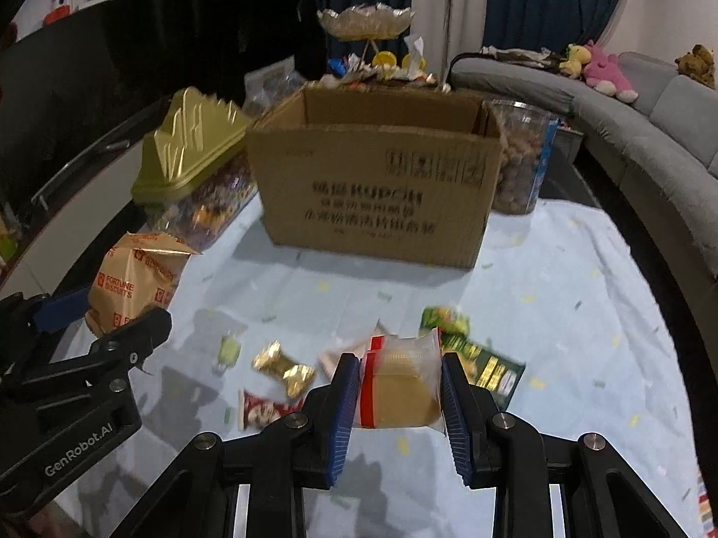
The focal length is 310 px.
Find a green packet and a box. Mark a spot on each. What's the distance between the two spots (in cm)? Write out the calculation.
Green packet: at (451, 321), depth ≈ 26.3 cm
Box: at (389, 173), depth ≈ 25.3 cm
Gap in the image plane ≈ 13.7 cm
Depth gap = 26.3 - 25.3 = 1.0 cm
Total distance = √(gap in the image plane² + depth gap²) = √(13.7² + 1.0²) = 13.7 cm
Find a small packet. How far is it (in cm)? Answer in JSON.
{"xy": [257, 412], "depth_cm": 19.9}
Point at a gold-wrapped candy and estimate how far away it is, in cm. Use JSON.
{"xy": [297, 376], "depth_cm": 22.9}
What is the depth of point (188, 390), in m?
0.22
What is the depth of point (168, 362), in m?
0.23
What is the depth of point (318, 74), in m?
2.15
